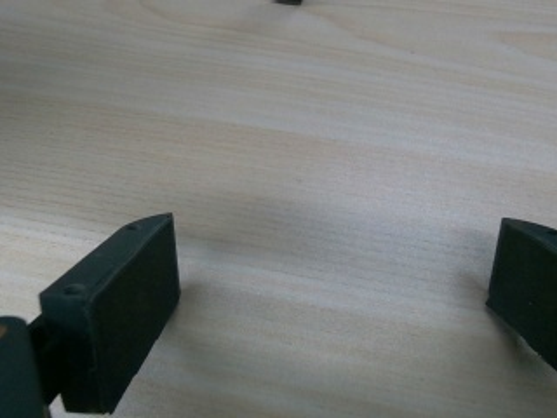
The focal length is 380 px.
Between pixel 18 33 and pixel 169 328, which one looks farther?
pixel 18 33

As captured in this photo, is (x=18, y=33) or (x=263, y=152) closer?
(x=263, y=152)

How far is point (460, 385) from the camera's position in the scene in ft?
0.359

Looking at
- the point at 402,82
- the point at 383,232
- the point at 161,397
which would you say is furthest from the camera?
the point at 402,82

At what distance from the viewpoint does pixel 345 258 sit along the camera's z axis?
0.432ft

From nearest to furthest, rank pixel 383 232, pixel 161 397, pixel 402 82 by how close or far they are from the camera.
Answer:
pixel 161 397 < pixel 383 232 < pixel 402 82

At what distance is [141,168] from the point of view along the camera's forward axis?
155mm

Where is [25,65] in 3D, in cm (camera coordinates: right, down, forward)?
(-12.2, -6.9, 18.8)

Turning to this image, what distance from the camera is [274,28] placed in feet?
0.645

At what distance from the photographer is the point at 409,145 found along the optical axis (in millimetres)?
156

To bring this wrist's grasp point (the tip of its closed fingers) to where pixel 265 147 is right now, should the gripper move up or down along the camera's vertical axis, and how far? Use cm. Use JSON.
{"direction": "up", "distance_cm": 3.4}

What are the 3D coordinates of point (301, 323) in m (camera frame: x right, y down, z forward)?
(0.008, 0.037, 0.121)

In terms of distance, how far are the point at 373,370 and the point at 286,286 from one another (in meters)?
0.038

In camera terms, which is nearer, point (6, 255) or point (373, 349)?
point (373, 349)

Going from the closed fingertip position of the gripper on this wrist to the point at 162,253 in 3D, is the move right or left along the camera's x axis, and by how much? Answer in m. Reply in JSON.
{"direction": "left", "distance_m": 0.042}

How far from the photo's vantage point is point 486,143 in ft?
0.508

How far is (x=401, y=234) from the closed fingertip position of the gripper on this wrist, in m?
0.038

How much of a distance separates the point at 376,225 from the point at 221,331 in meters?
0.066

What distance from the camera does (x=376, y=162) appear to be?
0.152 meters

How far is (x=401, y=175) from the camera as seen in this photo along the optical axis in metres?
0.149

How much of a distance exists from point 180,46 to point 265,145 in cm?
7.8

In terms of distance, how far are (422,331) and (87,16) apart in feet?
0.728

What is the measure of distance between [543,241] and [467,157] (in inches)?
3.21

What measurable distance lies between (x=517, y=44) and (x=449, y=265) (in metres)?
0.133

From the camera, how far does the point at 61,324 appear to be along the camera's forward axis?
6.3cm

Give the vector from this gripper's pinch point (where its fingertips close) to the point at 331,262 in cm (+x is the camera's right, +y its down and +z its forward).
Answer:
(0.4, 1.0, 2.0)

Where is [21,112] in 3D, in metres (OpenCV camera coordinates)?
(-0.114, -0.043, 0.173)
